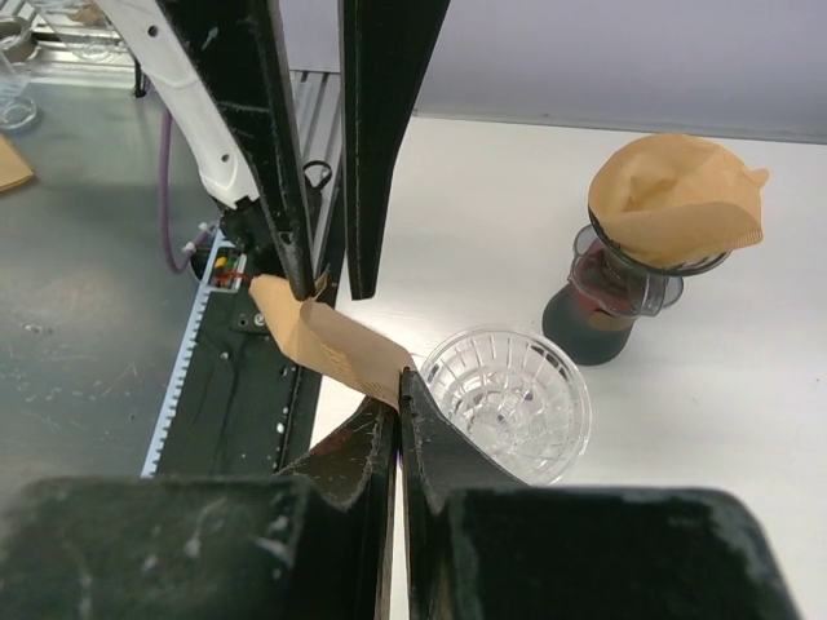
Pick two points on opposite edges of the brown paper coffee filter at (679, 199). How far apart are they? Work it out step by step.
True span ≈ 9.8 cm
Edge pixels: (679, 134), (679, 264)
Span in the image = 264 - 134 = 130 px
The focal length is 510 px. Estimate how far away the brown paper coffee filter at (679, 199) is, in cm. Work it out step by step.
Depth = focal length · true span / span in the image = 510 · 9.8 / 130 = 38.4 cm
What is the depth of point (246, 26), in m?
0.08
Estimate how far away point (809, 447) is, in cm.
49.3
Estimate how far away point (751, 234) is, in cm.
32.5
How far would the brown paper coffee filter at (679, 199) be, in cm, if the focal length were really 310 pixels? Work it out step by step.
Depth = focal length · true span / span in the image = 310 · 9.8 / 130 = 23.4 cm
